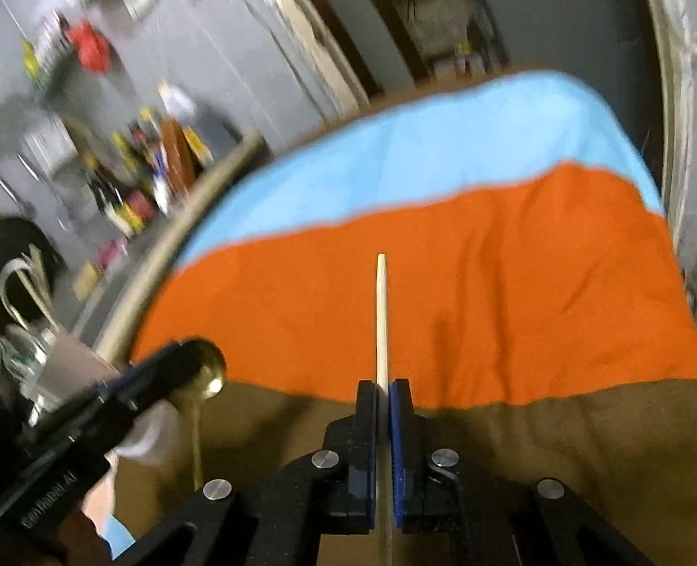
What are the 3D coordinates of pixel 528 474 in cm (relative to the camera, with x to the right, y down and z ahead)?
(6.9, 7.4, 10.6)

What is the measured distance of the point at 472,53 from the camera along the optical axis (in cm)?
127.3

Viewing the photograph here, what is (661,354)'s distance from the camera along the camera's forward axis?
103mm

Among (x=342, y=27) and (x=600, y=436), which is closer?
(x=600, y=436)

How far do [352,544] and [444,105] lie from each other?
0.35 m

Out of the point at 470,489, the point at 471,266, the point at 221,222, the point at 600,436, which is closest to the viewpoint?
the point at 470,489

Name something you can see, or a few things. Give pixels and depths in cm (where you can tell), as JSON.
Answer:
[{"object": "wooden chopstick", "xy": [382, 312]}, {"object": "gold spoon", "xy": [205, 368], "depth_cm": 14.3}]

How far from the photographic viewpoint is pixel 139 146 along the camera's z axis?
0.81m

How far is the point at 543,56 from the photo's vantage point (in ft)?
2.28

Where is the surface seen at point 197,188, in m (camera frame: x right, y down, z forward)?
(-0.341, -0.214, 0.709)

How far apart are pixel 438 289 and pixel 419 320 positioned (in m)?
0.02

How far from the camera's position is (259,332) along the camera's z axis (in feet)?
0.82

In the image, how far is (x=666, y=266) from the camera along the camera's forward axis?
125mm

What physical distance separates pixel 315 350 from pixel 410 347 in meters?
0.06

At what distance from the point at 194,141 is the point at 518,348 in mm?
781

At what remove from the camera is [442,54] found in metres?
1.51

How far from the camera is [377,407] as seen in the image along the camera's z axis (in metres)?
0.10

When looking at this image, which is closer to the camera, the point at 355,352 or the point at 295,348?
the point at 355,352
